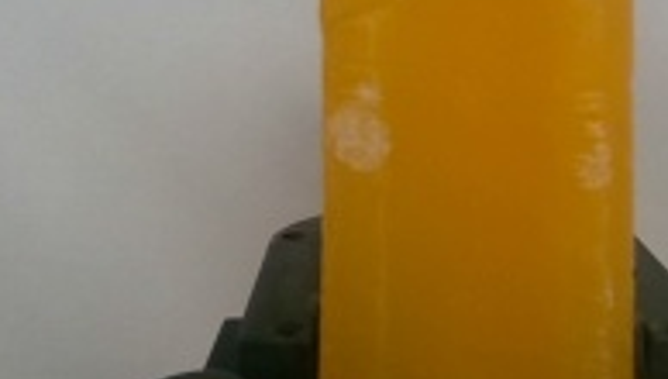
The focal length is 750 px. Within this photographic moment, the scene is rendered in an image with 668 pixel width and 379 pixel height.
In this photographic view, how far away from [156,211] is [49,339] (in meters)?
0.035

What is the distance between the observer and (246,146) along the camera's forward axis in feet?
0.551

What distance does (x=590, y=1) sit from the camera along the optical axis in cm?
7.2

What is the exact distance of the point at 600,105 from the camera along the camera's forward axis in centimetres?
7.2

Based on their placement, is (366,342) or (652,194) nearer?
(366,342)

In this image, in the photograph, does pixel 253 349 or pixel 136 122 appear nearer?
pixel 253 349

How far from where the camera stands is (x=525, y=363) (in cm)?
7.1

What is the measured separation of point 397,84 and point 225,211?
0.096 meters

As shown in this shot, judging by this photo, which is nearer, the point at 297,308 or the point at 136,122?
the point at 297,308

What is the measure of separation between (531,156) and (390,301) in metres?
0.020

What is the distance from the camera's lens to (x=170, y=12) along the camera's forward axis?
176 millimetres

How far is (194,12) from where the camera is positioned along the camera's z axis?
0.577 ft

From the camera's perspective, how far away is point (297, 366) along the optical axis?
7.8 centimetres

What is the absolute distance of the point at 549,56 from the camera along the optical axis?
0.073 m

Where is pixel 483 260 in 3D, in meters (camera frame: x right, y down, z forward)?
(0.015, 0.007, 0.073)

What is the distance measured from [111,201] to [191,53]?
1.48 inches

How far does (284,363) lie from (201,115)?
0.102 metres

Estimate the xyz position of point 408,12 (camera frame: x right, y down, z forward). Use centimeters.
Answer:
(0.7, -1.7, 7.4)

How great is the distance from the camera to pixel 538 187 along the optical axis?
72mm

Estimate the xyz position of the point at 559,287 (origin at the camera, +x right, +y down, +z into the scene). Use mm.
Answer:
(22, 10, 72)

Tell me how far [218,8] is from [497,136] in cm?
11.7
